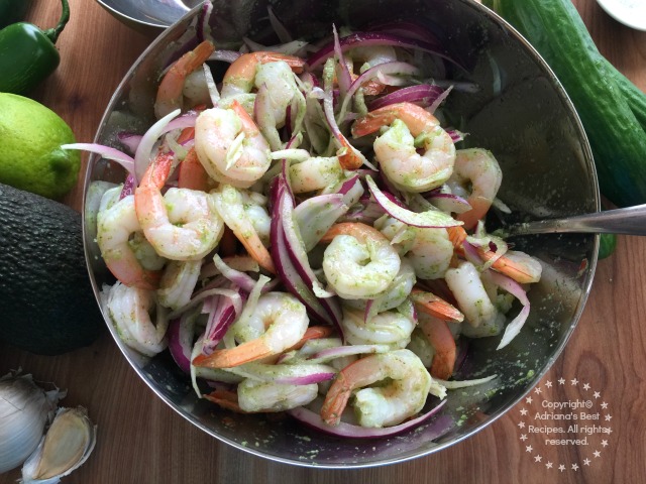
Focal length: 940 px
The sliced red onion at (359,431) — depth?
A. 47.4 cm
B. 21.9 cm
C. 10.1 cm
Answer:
A
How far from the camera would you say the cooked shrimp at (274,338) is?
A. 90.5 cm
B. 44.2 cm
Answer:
B
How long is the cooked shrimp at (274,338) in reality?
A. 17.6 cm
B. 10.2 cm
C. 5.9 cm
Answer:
C
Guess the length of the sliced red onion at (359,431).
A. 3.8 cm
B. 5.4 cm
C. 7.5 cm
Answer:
C
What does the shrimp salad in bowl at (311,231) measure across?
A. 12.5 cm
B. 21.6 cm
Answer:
B
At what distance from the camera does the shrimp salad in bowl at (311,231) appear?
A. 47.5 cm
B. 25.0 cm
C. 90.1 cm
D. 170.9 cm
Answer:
A
